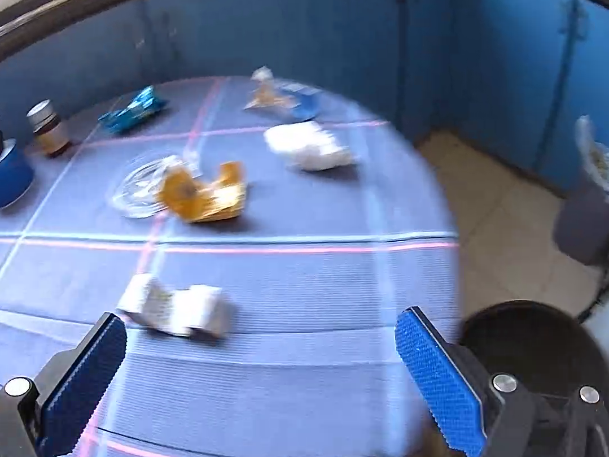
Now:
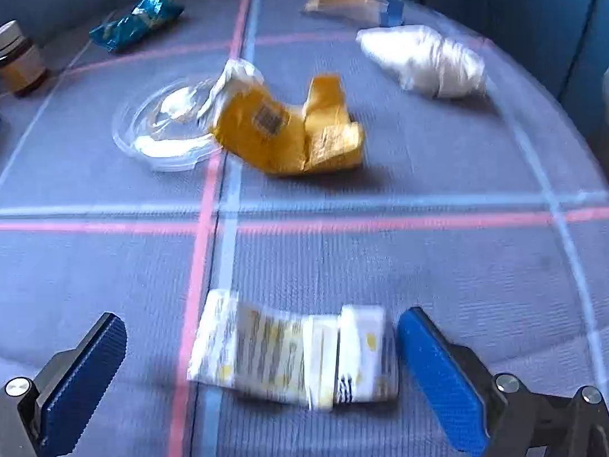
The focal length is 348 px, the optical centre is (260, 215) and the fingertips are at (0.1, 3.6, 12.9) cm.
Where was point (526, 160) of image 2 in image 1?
[365, 212]
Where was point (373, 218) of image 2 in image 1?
[240, 248]
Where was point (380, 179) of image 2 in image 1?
[249, 225]
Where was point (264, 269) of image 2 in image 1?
[174, 272]
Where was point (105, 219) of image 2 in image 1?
[96, 242]
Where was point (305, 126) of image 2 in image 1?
[213, 194]
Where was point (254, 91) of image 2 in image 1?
[183, 172]
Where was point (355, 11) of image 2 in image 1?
[279, 108]
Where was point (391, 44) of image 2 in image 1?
[283, 137]
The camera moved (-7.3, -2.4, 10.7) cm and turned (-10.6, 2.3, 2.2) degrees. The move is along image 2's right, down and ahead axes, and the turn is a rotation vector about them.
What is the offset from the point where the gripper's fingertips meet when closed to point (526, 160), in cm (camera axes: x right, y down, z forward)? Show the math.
In image 1: (365, 212)
Lens distortion: too large to triangulate
Depth ~ 14.5 cm
Right of the camera ~ 14.3 cm
Down from the camera ~ -2.9 cm
From the fingertips = (right, down, depth) - fingertips = (14.3, -2.9, 14.5) - (0.1, 3.6, 12.9) = (14.2, -6.5, 1.6) cm
Between the fingers? no
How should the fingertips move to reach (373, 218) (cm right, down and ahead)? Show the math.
In image 1: (240, 248)
Lens distortion: small
With the camera's turn undone = (240, 248) rotated by (10.6, -2.3, -2.2) degrees = (226, 184)
Disparity in x = 226 - 373 = -147 px
Pixels from centre = 226 - 260 = -34 px
Depth = (focal length * move right - pixels from centre * move ahead) / disparity = (348 * (-7.3) - (-34) * 10.7) / (-147) = (-2540.4 - (-363.8)) / (-147) = -2176.6 / (-147) = 14.8 cm
Right of the camera ~ 5.0 cm
Down from the camera ~ 0.2 cm
From the fingertips = (right, down, depth) - fingertips = (5.0, 0.2, 14.8) - (0.1, 3.6, 12.9) = (4.9, -3.4, 1.9) cm
Between the fingers? no
